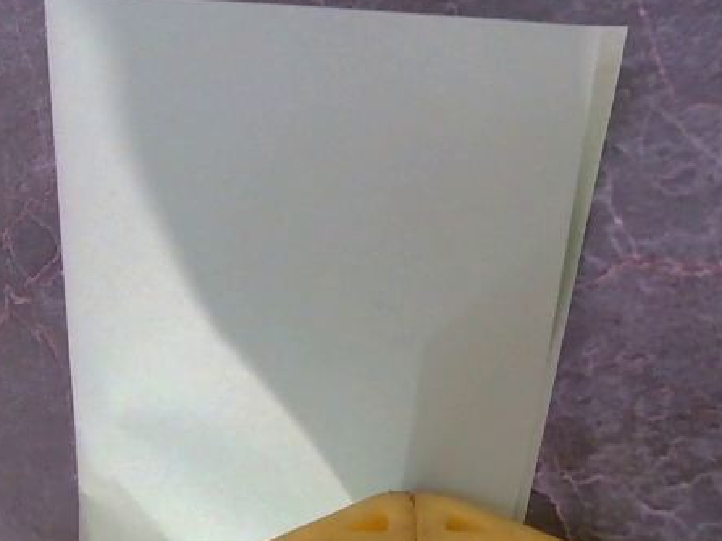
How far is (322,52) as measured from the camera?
10.1 centimetres

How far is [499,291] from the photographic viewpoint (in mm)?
83

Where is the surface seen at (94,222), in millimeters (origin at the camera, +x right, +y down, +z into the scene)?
(-58, -11, 144)

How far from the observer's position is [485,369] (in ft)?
0.277

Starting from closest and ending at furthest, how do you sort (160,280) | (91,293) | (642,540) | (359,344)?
(642,540), (359,344), (160,280), (91,293)

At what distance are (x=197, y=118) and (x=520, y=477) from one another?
83 mm

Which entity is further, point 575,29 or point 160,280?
point 160,280

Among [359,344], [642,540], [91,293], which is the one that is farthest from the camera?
[91,293]

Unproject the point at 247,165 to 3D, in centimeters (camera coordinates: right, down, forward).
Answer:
(-1.9, -1.8, 11.0)

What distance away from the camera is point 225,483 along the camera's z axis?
0.118m

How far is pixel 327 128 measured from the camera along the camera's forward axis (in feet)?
0.326

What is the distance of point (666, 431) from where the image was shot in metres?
0.071

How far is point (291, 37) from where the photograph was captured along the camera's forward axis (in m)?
0.106

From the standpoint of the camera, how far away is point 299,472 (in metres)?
0.106

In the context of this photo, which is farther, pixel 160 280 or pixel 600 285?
pixel 160 280

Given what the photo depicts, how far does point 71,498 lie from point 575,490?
128 mm

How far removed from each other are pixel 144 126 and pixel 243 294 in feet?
0.139

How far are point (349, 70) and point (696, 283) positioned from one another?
5.9 cm

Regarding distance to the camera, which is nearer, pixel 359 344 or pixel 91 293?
pixel 359 344

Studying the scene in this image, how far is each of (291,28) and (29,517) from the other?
144 millimetres

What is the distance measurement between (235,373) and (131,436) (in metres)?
0.038

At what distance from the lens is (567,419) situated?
78 mm

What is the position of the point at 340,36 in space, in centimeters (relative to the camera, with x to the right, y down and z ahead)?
(-0.3, -3.6, 9.9)
